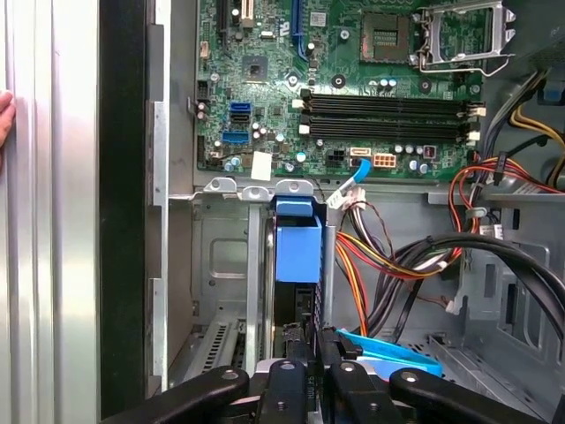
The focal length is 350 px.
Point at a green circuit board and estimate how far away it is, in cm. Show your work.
Position in the image: (252, 64)
Edge pixels: (198, 84), (480, 91)
Span in pixels = √((480 - 198)² + (91 - 84)²) = 282 px
True span ≈ 24.4 cm
Distance = focal length · true span / span in pixels = 350 · 24.4 / 282 = 30.3 cm
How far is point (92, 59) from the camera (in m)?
0.312
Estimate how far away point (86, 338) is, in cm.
32.7
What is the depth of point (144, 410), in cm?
8.8
